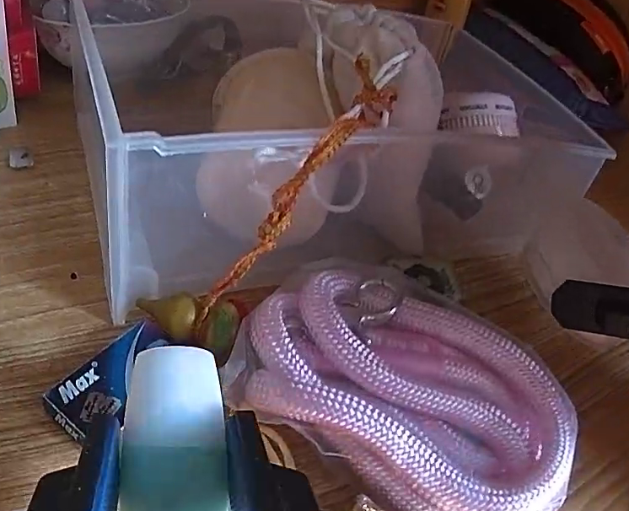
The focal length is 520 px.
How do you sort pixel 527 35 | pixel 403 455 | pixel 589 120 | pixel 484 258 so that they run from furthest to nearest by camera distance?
pixel 527 35, pixel 589 120, pixel 484 258, pixel 403 455

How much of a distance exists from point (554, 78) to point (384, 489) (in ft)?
1.27

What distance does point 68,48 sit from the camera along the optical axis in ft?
0.89

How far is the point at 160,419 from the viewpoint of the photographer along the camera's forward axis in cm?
10.3

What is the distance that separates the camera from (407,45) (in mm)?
193

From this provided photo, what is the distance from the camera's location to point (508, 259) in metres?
0.27

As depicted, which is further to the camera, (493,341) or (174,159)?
(493,341)

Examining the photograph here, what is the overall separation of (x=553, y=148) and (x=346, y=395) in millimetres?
153

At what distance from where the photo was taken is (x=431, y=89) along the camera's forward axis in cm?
20.2

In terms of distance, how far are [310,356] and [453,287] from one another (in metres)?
0.09

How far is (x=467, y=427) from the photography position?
15.5 centimetres

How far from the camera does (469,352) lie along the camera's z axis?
17.6 cm

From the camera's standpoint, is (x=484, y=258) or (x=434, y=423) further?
(x=484, y=258)

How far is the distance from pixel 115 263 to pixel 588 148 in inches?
8.91

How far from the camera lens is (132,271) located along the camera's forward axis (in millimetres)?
168

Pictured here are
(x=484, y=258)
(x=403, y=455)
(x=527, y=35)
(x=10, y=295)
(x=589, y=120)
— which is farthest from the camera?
(x=527, y=35)

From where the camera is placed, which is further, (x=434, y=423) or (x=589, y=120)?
(x=589, y=120)

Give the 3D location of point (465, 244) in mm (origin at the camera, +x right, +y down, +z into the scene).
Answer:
(76, -6, 250)

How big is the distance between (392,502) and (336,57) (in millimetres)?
159

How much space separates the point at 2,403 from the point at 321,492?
109 mm

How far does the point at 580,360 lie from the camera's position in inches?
9.16

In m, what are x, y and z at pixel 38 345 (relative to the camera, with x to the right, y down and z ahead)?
(-0.097, 0.031, 0.162)

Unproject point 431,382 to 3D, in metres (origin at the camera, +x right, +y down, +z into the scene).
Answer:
(0.040, 0.040, 0.164)
